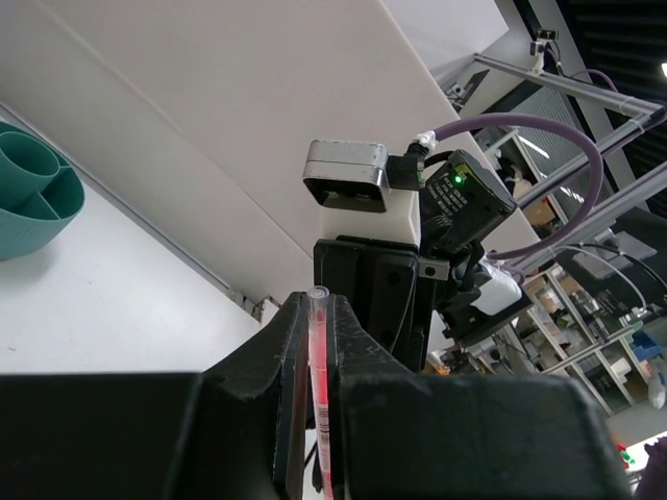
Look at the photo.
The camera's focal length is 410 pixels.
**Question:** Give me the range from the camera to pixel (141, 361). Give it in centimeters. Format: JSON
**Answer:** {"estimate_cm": 55}

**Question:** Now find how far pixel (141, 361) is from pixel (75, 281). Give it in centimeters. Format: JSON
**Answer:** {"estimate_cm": 14}

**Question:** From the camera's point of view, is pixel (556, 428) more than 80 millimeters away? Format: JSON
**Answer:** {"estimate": false}

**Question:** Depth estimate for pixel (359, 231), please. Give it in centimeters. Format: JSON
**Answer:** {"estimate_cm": 24}

